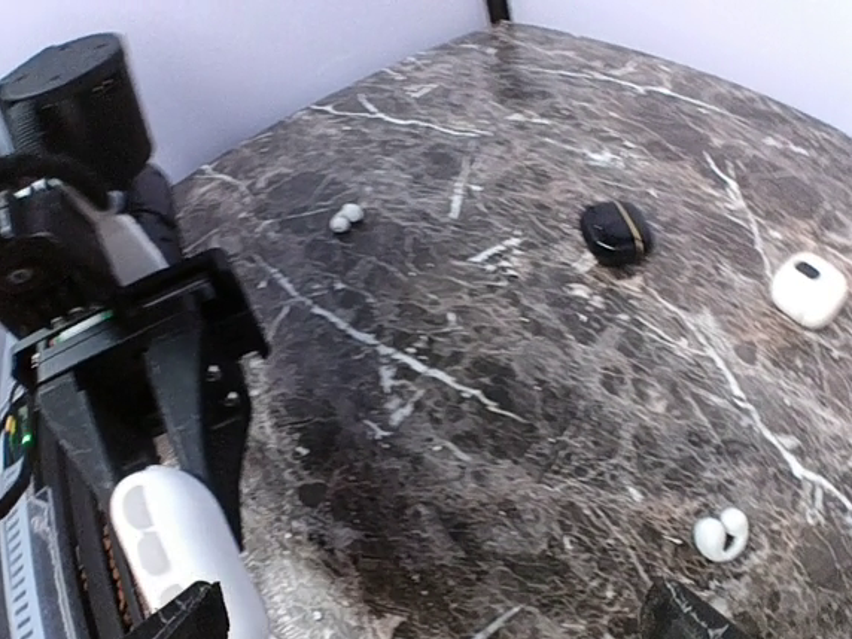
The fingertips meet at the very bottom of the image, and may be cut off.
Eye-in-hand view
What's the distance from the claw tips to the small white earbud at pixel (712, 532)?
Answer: 16.3 cm
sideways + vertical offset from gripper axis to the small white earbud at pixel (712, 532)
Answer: right by 12.4 cm and down by 6.7 cm
